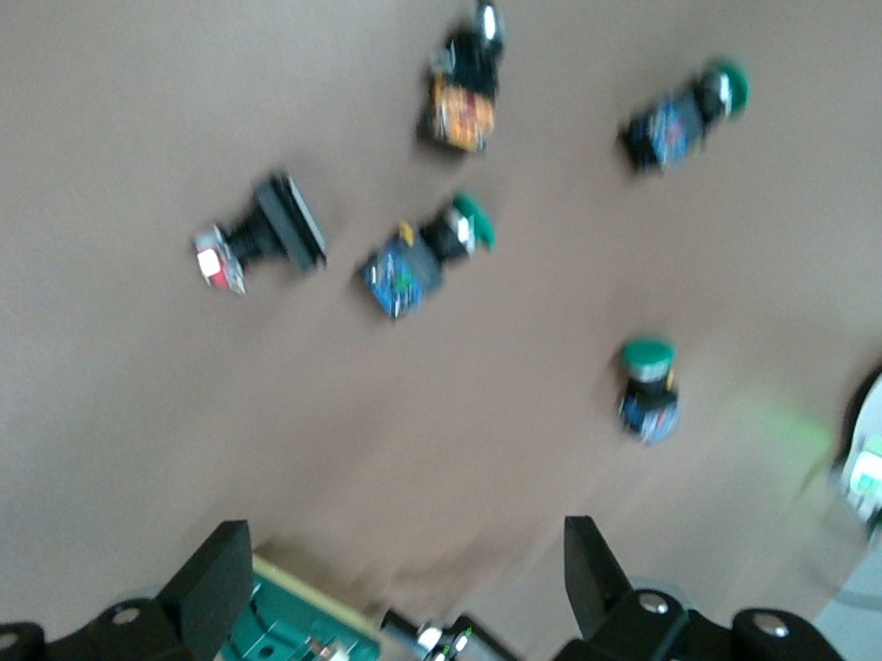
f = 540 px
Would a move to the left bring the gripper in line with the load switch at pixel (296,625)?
Yep
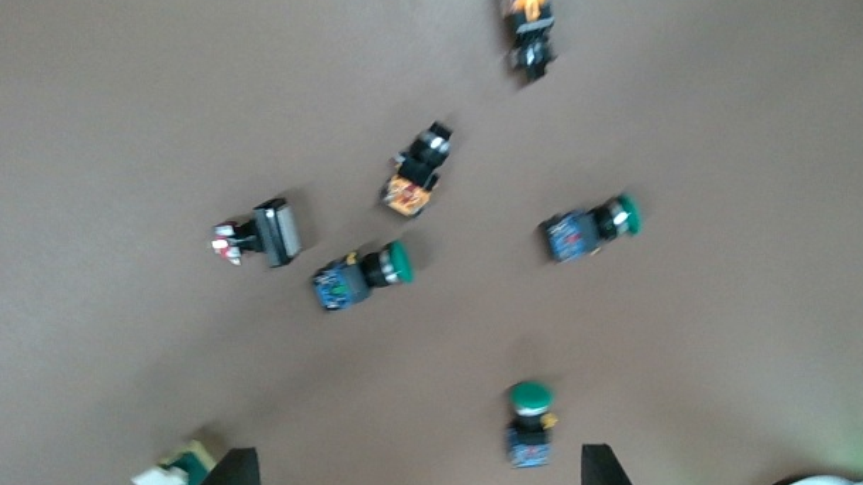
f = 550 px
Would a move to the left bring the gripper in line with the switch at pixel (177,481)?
Yep
